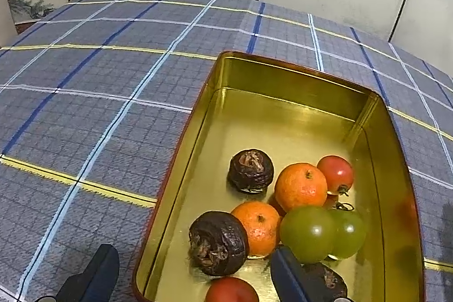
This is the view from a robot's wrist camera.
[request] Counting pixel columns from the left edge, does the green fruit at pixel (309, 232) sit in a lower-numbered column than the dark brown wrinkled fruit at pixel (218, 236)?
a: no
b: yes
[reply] a
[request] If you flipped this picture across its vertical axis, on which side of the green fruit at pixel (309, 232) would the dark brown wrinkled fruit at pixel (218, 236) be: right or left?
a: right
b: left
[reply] a
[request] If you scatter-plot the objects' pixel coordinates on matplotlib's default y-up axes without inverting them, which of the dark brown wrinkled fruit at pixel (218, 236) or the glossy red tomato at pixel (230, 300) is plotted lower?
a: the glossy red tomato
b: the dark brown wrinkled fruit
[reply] b
